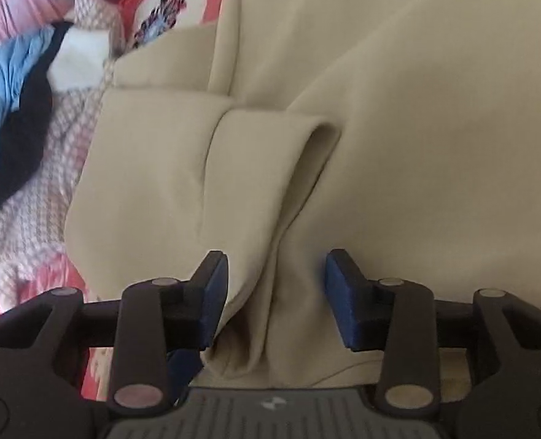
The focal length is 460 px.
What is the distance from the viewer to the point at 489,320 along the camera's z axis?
8.0 centimetres

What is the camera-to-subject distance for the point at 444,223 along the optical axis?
0.463 ft

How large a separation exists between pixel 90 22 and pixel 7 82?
0.469 ft

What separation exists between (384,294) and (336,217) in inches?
2.04

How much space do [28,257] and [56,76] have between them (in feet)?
0.783

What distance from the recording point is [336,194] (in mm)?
156

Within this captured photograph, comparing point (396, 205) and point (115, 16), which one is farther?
point (115, 16)

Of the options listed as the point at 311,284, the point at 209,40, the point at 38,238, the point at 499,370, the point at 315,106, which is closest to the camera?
the point at 499,370

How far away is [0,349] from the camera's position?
0.219 ft

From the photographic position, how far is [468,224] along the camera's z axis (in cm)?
13.7

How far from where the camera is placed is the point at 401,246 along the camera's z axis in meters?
0.144

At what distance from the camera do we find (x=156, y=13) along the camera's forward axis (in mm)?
544

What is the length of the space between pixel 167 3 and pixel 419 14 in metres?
0.442

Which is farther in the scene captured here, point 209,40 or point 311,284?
point 209,40

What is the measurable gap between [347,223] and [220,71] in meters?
0.180

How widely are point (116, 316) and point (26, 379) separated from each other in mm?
29

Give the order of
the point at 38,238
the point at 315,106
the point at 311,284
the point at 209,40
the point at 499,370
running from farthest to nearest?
the point at 38,238
the point at 209,40
the point at 315,106
the point at 311,284
the point at 499,370

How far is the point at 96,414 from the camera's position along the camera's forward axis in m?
0.059

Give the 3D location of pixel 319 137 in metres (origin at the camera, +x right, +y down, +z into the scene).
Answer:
(0.018, -0.030, 0.165)

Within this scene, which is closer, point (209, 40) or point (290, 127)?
point (290, 127)

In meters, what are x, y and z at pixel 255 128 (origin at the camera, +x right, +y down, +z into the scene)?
(-0.006, -0.036, 0.179)

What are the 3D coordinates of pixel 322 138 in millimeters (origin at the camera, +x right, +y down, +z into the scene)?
(19, -29, 165)

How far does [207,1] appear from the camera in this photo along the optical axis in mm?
426
